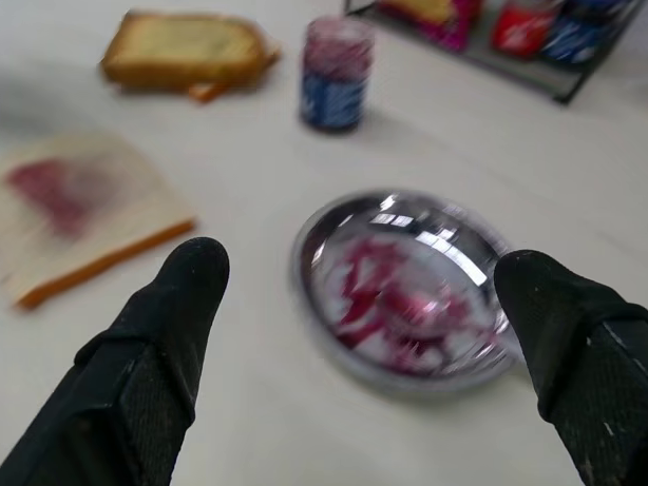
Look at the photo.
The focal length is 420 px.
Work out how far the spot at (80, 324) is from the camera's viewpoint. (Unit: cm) Roughly 22.0 cm.
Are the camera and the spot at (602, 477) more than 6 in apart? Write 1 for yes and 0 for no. 0
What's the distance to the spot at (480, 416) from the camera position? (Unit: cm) Close to 20.7 cm.
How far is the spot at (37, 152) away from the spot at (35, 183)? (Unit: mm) The distance is about 39 mm.
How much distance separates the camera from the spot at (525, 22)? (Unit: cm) It's 46.7 cm away.
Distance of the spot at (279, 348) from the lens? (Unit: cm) I'd estimate 22.3 cm.
